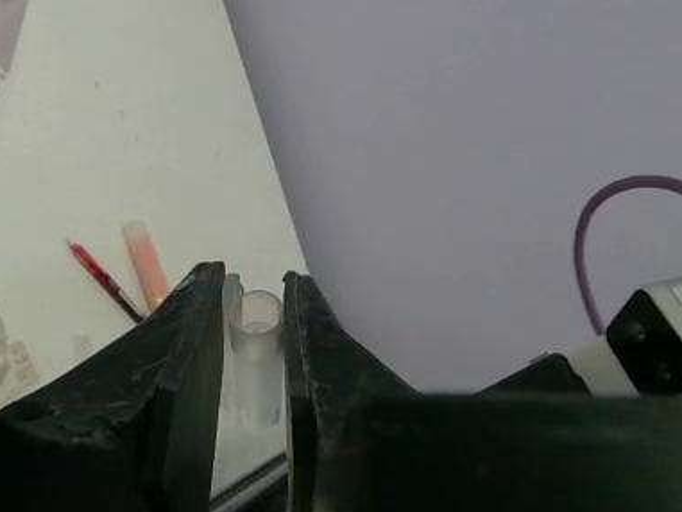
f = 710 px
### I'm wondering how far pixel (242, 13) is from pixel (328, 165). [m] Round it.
0.25 m

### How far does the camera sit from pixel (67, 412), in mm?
72 mm

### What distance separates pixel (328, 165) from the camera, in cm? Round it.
92 cm

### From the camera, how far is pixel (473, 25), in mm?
822 mm

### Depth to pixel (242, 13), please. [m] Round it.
0.96 m

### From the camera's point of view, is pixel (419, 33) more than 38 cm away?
yep

